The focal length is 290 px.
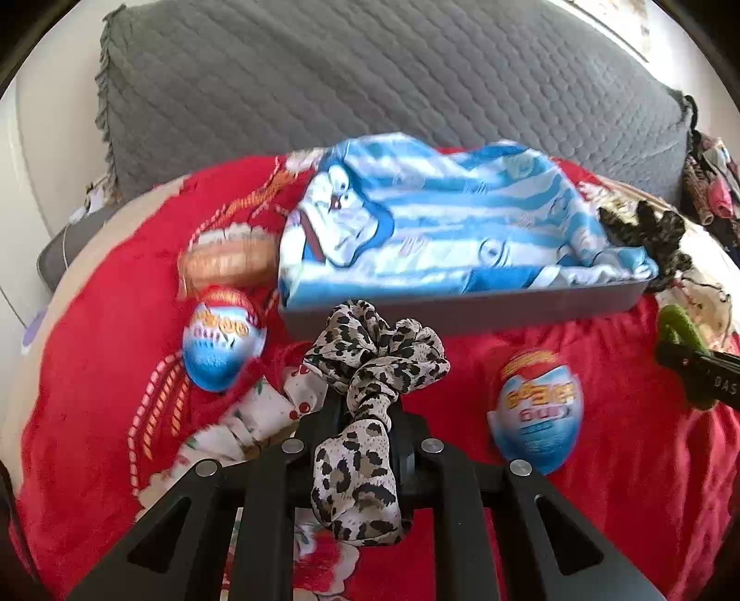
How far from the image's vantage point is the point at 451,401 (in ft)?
0.48

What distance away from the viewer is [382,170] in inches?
11.02

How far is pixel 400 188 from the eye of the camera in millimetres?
301

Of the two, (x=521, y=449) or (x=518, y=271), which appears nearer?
(x=521, y=449)

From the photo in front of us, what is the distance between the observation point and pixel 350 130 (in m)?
0.50

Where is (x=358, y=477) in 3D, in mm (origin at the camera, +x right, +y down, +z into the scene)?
(-2, 42, 66)

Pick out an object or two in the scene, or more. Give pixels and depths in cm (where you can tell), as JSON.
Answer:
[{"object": "cherry-print scrunchie", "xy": [258, 416]}, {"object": "leopard-print scrunchie", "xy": [374, 365], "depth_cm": 10.5}, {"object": "grey tray", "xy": [462, 312], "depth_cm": 16.2}, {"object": "blue-striped cartoon cloth", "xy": [416, 227], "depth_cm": 25.8}]

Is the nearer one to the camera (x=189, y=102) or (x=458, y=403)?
(x=458, y=403)

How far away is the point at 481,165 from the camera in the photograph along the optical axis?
29.2 centimetres

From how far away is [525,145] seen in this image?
0.53 metres

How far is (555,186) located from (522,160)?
0.05m

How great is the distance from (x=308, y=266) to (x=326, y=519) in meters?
0.12

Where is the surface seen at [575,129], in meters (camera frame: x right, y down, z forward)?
(0.570, -0.509, 0.492)

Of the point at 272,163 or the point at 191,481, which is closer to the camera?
the point at 191,481

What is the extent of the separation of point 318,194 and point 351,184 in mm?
87

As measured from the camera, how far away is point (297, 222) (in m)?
0.19

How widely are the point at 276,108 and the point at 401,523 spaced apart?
64.2cm

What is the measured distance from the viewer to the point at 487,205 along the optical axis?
286 mm
